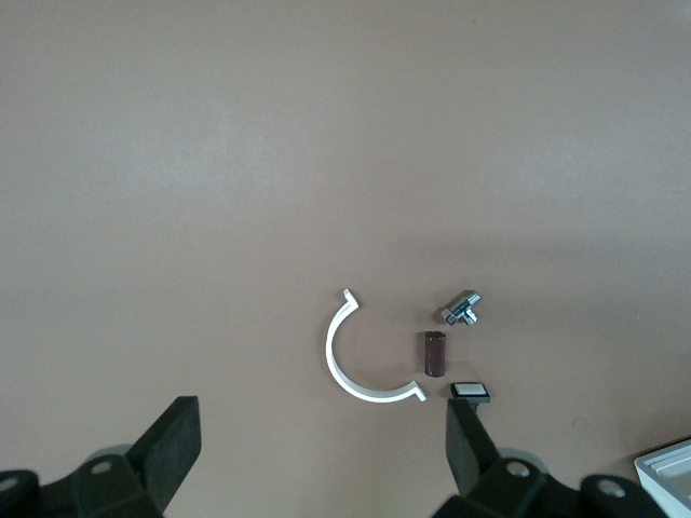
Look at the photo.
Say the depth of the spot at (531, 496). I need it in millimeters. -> 95 millimeters
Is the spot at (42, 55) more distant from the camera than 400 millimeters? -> yes
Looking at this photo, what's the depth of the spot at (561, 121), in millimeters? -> 573 millimeters
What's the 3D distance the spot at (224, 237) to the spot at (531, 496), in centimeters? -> 55.5 centimeters
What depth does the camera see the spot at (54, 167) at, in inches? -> 22.8 inches
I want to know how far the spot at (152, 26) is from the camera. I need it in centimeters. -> 55.2 centimeters
